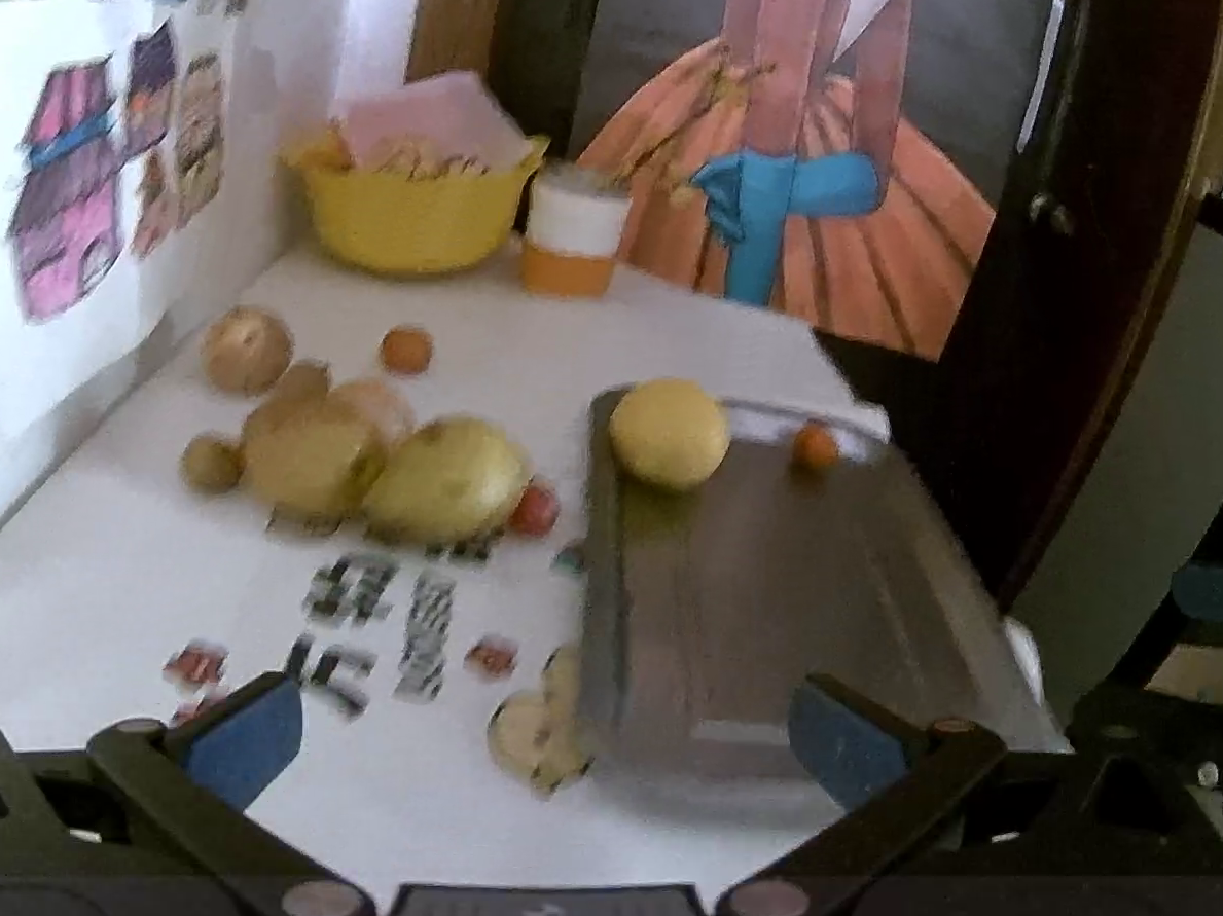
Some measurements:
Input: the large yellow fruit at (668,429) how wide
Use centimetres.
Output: 6.3 centimetres
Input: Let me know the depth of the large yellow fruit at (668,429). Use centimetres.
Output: 38.9 centimetres
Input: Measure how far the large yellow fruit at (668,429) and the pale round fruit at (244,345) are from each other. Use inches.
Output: 9.2 inches
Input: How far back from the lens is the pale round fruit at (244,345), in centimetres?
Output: 39.0 centimetres
